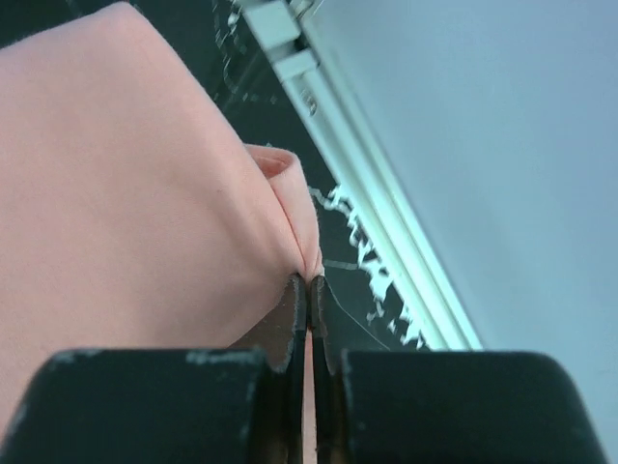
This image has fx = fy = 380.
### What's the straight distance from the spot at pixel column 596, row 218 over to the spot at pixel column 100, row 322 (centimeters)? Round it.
21

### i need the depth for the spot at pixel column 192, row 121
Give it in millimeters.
137

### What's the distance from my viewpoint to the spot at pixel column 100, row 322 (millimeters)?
129

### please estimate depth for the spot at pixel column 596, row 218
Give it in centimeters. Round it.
17

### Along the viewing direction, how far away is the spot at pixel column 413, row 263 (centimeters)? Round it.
24

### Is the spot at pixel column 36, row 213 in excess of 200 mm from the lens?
No.

